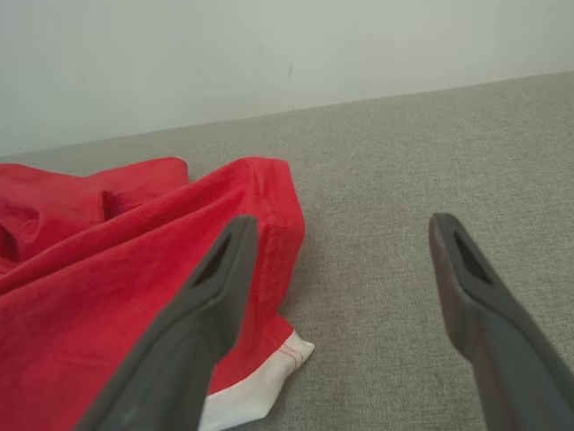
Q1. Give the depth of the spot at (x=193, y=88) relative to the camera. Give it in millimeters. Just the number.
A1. 650

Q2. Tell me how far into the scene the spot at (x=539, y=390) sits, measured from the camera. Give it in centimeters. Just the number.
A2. 6.2

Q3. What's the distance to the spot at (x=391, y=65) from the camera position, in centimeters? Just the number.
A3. 58.0

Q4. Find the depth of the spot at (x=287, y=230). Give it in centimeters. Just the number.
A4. 20.7

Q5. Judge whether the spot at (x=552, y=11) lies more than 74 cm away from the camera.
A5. No.

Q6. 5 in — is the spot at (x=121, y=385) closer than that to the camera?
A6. Yes.

